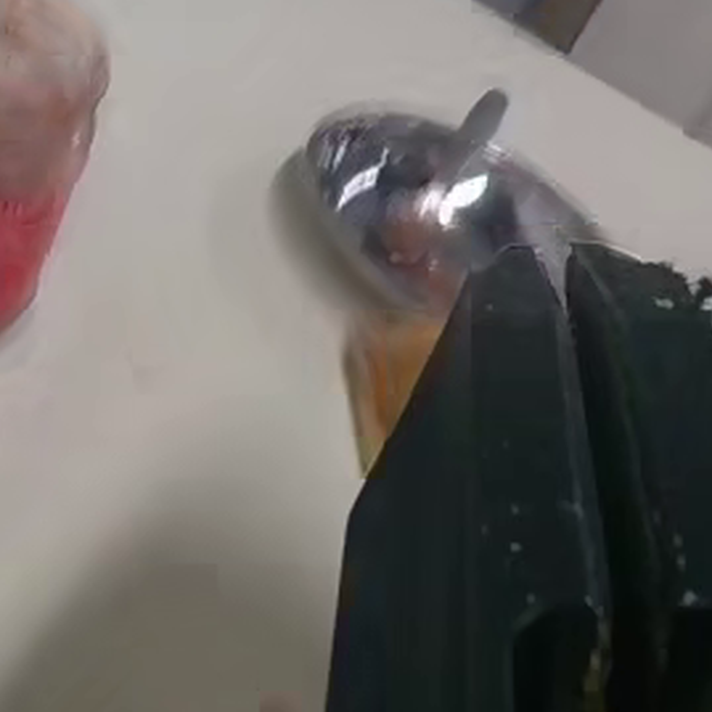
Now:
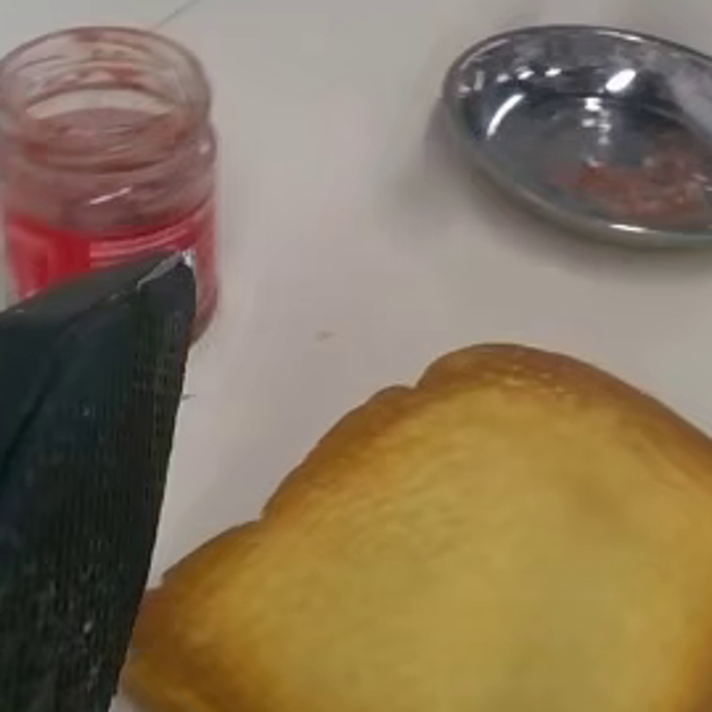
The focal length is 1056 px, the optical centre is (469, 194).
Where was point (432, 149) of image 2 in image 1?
[280, 202]
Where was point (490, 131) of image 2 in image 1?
[342, 202]
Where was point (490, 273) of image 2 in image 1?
[317, 346]
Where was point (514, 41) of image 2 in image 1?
[387, 118]
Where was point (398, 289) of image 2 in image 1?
[222, 339]
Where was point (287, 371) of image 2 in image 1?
[91, 400]
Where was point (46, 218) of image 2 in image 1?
out of view
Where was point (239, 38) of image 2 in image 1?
[98, 35]
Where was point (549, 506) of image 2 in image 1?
hidden
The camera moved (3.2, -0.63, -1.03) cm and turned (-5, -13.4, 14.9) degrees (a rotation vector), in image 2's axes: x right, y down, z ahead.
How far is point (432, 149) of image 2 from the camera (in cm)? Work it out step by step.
Same point in image 1: (280, 202)
Lens distortion: small
With the camera's turn undone = (280, 202) rotated by (5, 13.4, -14.9) degrees = (523, 127)
Disparity in x = 523 − 432 = 91 px
Pixels from centre = 523 − 469 = 54 px
Depth = (focal length × move right − pixels from centre × move ahead) / disparity = (1056 × 3.2 − 54 × (-1.03)) / 91 = (3379.2 − (-55.62)) / 91 = 3434.82 / 91 = 37.7 cm
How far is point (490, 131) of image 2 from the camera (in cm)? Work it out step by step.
Same point in image 1: (342, 202)
Lens distortion: small
With the camera's turn undone = (342, 202) rotated by (5, 13.4, -14.9) degrees = (582, 111)
Disparity in x = 582 − 490 = 92 px
Pixels from centre = 582 − 469 = 113 px
Depth = (focal length × move right − pixels from centre × move ahead) / disparity = (1056 × 3.2 − 113 × (-1.03)) / 92 = (3379.2 − (-116.39)) / 92 = 3495.59 / 92 = 38.0 cm
